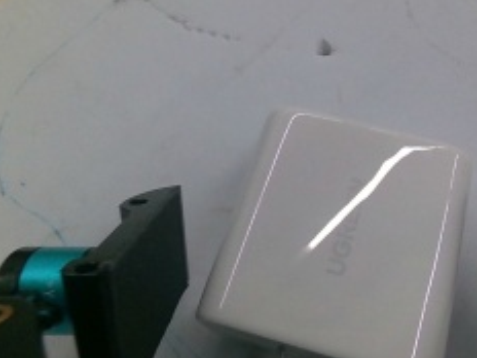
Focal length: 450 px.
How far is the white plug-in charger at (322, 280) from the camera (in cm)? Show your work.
Actual size ≈ 4.5 cm
Edges: (218, 257), (448, 309)
Size in pixels = sqrt((448 - 218)^2 + (309 - 257)^2) = 236 px
Depth = focal length * actual size / size in pixels = 450 * 4.5 / 236 = 8.6 cm
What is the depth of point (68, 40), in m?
0.140
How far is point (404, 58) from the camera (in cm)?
13.7
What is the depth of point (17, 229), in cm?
11.6
